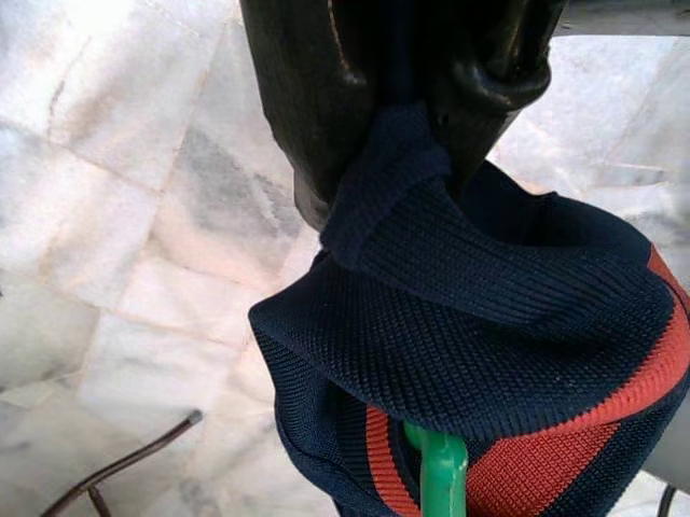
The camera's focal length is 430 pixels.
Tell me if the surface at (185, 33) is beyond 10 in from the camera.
yes
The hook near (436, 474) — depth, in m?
approx. 0.063 m
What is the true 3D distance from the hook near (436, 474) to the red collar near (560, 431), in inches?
approx. 0.7 in
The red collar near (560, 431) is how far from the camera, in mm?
approx. 58 mm
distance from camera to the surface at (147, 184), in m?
approx. 0.728 m
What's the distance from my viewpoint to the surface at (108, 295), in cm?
approx. 80.8 cm
